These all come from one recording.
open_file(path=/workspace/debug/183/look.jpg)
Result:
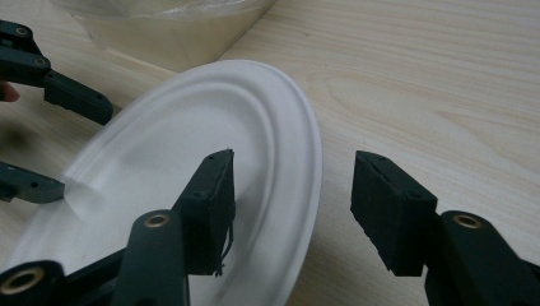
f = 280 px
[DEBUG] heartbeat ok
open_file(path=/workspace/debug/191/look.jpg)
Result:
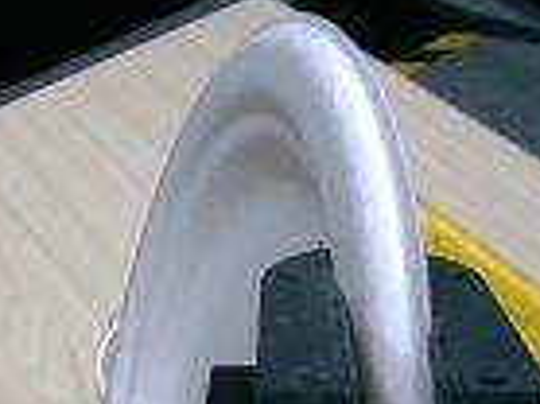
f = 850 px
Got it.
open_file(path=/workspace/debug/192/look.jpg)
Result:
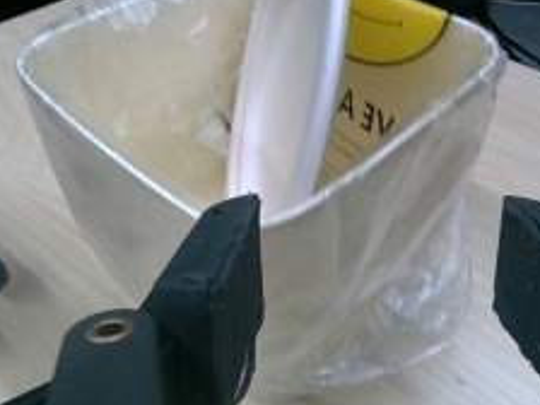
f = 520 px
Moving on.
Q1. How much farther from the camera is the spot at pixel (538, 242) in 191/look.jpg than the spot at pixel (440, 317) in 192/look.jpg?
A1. 31.0 cm

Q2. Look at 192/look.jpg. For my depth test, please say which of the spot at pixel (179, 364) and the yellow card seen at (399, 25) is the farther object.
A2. the yellow card seen at (399, 25)

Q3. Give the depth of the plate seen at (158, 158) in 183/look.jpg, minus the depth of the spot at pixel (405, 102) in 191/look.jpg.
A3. -50.1 cm

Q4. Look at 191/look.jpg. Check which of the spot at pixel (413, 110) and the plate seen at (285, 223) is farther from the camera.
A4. the spot at pixel (413, 110)

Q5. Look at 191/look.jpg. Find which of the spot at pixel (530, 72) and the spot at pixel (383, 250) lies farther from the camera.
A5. the spot at pixel (530, 72)

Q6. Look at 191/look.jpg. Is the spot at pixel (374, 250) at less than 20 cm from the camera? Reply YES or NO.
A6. YES

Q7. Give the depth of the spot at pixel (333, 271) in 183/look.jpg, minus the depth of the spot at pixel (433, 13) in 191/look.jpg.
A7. -173.3 cm

